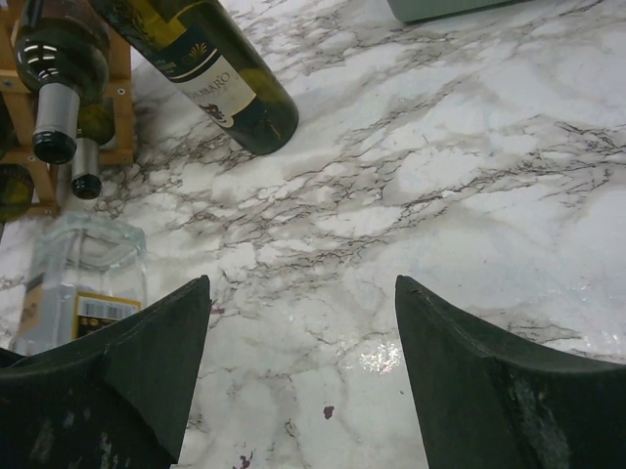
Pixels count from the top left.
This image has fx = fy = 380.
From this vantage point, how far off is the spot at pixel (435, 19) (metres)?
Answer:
approximately 0.374 metres
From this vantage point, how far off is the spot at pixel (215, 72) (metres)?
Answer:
approximately 0.308 metres
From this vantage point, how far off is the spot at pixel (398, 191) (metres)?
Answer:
approximately 0.320 metres
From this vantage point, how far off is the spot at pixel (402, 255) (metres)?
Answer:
approximately 0.298 metres
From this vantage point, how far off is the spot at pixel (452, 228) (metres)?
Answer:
approximately 0.288 metres
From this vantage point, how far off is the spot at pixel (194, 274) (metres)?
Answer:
approximately 0.388 metres
